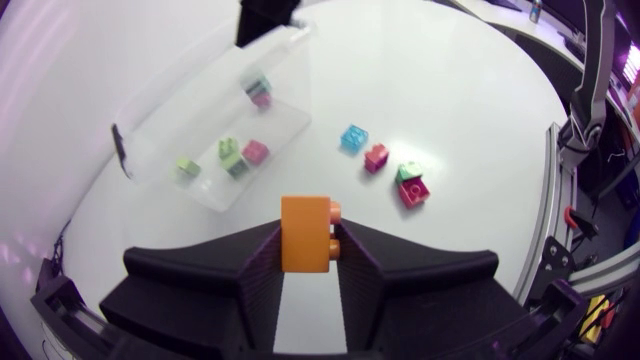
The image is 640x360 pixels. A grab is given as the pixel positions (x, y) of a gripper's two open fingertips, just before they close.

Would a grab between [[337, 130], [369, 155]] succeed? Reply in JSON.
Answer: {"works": false, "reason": "blocked"}

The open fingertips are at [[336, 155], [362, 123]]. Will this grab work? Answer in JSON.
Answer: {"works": true}

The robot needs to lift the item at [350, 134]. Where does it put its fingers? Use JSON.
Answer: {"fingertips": [[340, 133], [368, 148]]}

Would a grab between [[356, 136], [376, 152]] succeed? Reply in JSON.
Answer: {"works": false, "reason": "finger_hits_object"}

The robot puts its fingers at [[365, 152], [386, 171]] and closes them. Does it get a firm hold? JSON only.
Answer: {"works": true}

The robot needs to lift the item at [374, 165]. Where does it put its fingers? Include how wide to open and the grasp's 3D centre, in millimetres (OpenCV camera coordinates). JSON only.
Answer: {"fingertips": [[359, 154], [391, 170]], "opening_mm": 53, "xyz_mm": [94, -1, 322]}

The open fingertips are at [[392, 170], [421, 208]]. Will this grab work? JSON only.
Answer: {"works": true}

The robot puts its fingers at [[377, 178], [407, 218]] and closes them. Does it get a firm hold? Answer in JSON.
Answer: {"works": false, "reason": "slips"}

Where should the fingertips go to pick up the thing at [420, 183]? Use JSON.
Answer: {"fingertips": [[392, 193], [427, 181]]}

